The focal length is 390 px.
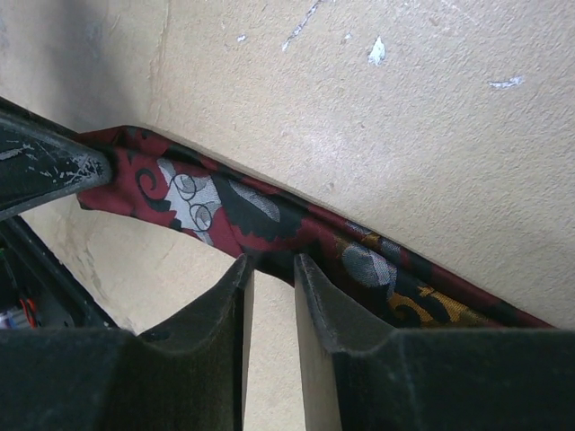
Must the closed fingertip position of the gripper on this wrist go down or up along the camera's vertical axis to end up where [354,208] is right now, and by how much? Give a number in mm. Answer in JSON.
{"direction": "up", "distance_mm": 20}

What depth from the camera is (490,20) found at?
0.100 meters

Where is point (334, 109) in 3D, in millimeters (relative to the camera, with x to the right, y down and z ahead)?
(16, -35, 131)

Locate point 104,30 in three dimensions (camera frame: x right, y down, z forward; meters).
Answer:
(-0.089, -0.089, 0.187)

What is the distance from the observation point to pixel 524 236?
109 mm

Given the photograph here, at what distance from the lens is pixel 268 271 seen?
0.158 metres

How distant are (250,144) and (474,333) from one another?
13.1 centimetres

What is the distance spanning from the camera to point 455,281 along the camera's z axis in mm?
120

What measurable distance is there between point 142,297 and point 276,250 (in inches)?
5.12

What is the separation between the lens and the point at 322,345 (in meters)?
0.070

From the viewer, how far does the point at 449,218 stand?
11.9 centimetres

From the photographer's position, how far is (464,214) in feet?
0.382

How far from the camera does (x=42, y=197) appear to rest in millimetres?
167

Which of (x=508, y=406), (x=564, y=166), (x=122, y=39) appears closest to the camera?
(x=508, y=406)

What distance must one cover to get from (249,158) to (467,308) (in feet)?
0.311

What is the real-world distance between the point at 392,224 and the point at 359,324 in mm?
57

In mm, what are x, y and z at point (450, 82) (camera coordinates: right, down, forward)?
(45, -37, 109)

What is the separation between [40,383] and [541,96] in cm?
11.6

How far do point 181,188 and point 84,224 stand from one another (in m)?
0.127

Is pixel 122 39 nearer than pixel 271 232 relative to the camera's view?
No

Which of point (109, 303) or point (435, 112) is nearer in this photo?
point (435, 112)

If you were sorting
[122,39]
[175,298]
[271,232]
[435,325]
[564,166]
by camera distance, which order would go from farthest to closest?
[175,298] → [122,39] → [271,232] → [435,325] → [564,166]

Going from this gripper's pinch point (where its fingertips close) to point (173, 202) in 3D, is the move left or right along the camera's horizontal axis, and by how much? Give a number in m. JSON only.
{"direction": "left", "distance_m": 0.046}

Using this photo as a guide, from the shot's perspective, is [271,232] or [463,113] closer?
[463,113]

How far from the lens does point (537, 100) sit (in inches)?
3.89

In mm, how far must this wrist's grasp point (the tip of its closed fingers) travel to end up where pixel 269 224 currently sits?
15

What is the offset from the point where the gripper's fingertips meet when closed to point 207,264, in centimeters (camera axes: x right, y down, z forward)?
(-3.5, 0.7, 4.4)
